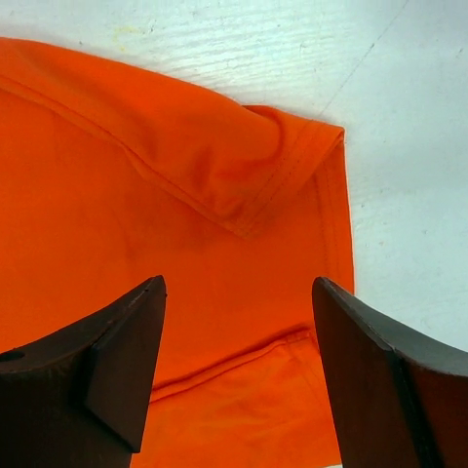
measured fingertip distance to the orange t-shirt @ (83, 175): 11.5 cm.
